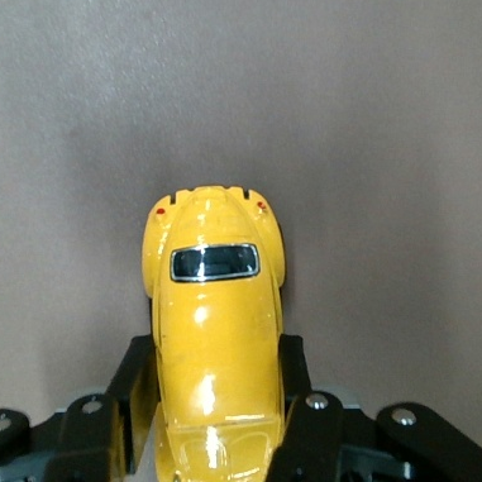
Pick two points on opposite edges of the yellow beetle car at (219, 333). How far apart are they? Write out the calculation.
Physical size ≈ 3.7 cm
Endpoints: (153, 333), (280, 333)
Size in the image = 280 − 153 = 127 px
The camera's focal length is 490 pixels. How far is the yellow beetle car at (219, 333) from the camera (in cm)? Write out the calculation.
Depth = focal length × physical size ÷ size in the image = 490 × 3.7 ÷ 127 = 14.3 cm
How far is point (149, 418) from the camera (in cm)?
14.3
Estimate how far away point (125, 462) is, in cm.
12.0
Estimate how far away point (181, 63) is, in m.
0.174
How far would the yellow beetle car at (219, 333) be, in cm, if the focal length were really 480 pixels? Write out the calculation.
Depth = focal length × physical size ÷ size in the image = 480 × 3.7 ÷ 127 = 14.0 cm
